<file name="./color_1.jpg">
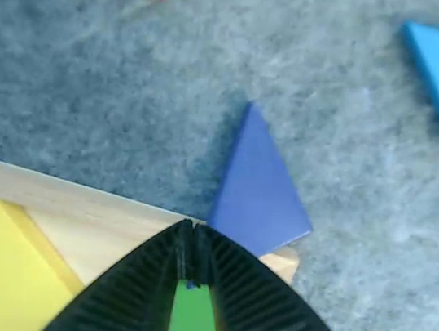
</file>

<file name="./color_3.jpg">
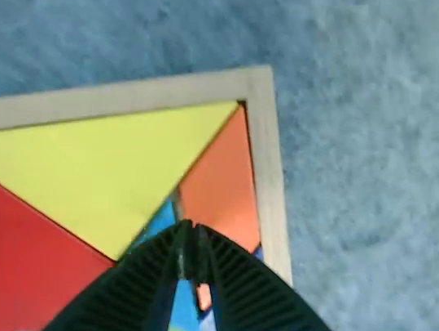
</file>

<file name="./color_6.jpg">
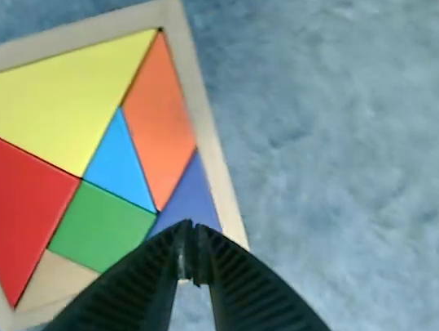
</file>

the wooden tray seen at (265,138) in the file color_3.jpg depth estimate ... 13 cm
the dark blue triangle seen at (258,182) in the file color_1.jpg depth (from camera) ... 13 cm
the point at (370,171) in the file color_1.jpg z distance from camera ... 13 cm
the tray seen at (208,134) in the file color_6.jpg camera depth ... 16 cm
